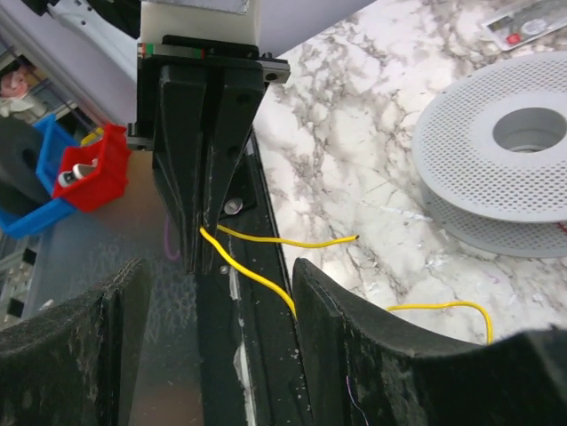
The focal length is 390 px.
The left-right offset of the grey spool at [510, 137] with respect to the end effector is 282 mm right.
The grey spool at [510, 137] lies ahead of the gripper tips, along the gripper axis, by 223 mm.
